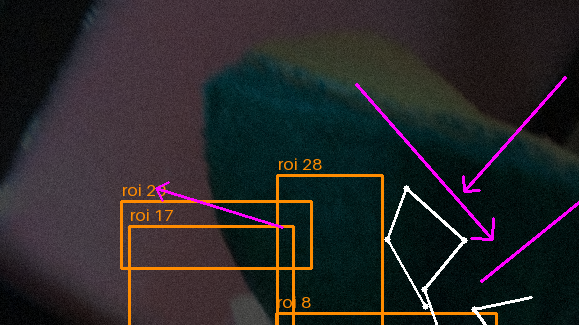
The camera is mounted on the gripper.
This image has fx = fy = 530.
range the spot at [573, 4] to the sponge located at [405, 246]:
7.3 inches
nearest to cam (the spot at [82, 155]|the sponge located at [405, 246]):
The sponge located at [405, 246]
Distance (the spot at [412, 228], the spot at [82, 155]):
8.1 inches
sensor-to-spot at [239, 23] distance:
8.8 inches
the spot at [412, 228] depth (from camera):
2.2 inches
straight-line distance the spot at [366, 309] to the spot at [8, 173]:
8.8 inches
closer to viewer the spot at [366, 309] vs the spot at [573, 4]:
The spot at [366, 309]
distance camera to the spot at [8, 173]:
9.6 inches
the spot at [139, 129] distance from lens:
9.2 inches
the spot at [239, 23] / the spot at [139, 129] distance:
2.4 inches
